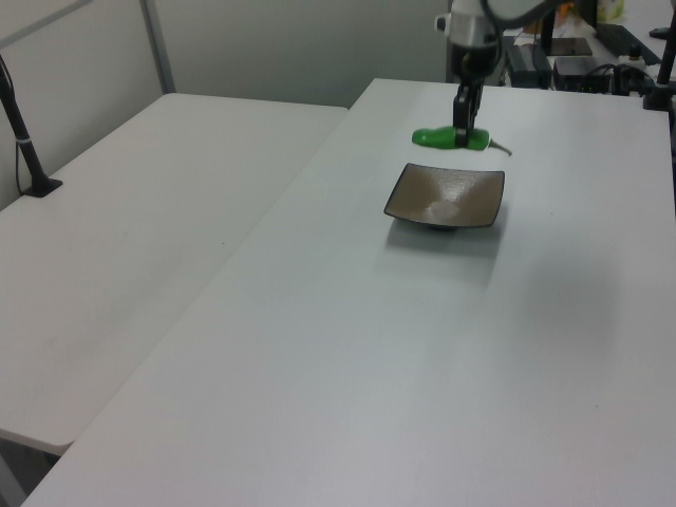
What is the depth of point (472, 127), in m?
1.199
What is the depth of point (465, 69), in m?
1.090
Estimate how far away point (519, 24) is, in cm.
93.2
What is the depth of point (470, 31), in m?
1.047
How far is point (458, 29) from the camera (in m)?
1.059
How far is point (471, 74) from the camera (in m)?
1.091
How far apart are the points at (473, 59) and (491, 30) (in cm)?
5.4
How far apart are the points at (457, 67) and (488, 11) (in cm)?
16.1
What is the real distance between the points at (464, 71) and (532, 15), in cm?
19.2
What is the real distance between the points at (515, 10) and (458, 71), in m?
0.196
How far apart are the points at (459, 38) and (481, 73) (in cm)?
7.0
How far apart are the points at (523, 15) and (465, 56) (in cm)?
17.2
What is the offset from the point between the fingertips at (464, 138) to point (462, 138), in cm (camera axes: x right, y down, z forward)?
-1.0, 0.6, -3.2
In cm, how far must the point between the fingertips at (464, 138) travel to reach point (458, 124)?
7.0
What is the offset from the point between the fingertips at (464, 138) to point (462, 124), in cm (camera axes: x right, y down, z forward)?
-1.7, -1.4, -6.7
